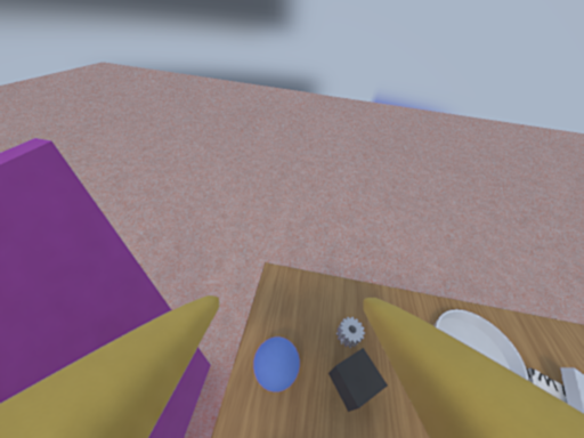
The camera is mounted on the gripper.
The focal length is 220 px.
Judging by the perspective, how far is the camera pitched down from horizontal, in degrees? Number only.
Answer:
45
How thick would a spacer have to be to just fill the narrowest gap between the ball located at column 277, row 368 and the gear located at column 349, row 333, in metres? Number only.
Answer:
0.05
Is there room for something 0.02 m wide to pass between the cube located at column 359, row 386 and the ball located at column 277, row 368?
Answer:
yes
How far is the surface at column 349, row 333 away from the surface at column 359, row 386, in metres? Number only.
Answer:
0.05
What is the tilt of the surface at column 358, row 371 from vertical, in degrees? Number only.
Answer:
90
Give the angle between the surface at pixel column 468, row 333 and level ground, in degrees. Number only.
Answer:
0
